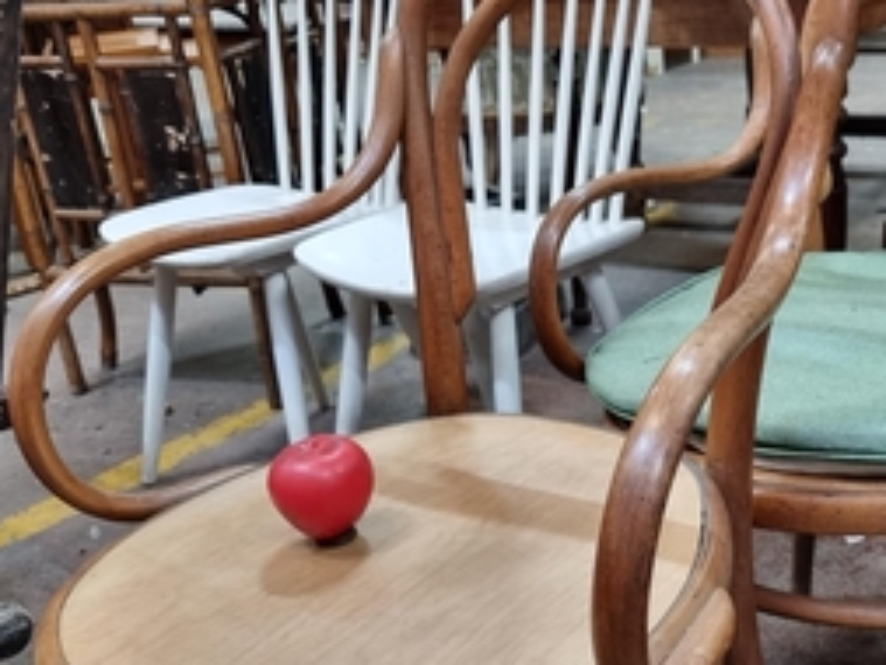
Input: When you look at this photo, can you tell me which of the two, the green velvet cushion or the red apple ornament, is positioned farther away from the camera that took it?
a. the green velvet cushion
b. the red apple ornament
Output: a
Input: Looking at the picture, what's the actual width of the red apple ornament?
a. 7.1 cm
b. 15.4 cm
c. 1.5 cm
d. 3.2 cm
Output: a
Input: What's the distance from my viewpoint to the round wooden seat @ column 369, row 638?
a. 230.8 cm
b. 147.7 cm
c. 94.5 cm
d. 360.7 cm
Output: c
